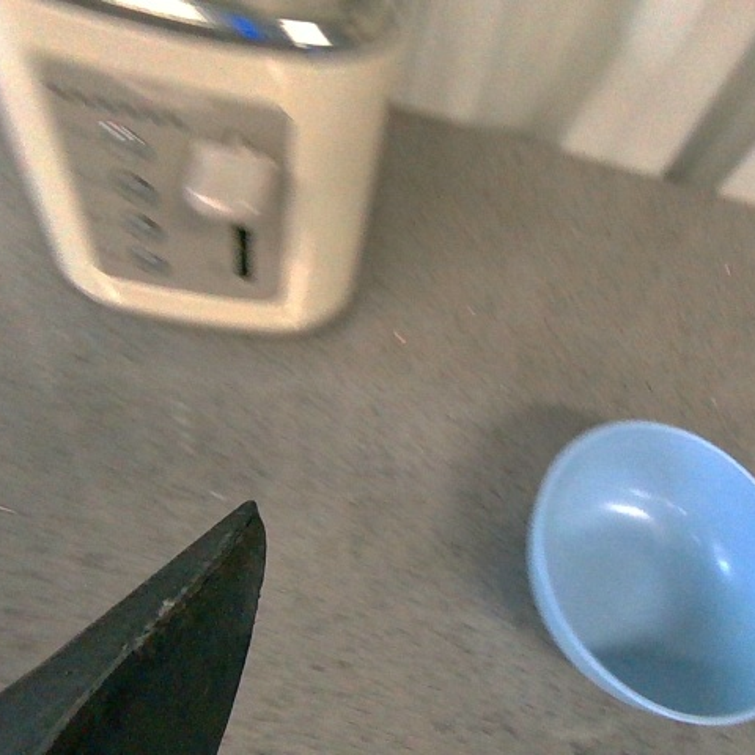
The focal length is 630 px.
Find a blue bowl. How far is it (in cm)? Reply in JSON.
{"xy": [667, 590], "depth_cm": 33.2}
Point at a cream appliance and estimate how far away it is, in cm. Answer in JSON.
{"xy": [195, 137], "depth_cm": 23.6}
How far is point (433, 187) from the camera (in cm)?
48.5
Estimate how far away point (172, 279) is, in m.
0.301
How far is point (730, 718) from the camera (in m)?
0.248
